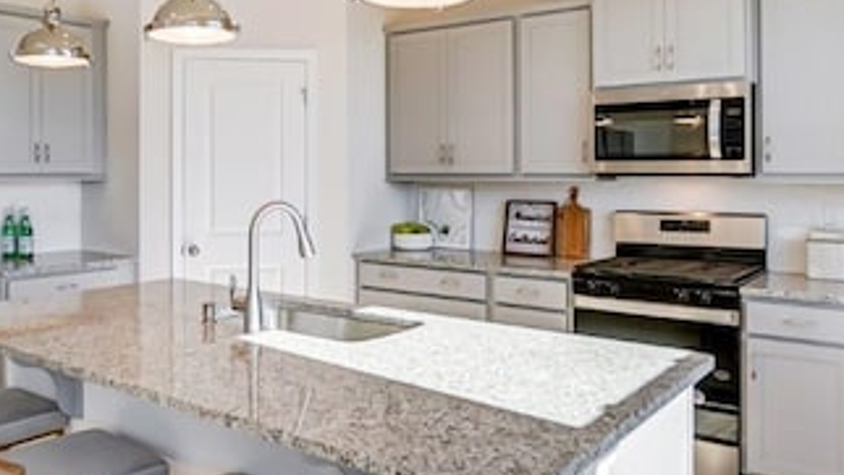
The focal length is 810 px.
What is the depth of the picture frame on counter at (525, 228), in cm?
459.8
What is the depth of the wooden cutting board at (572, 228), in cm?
443.0
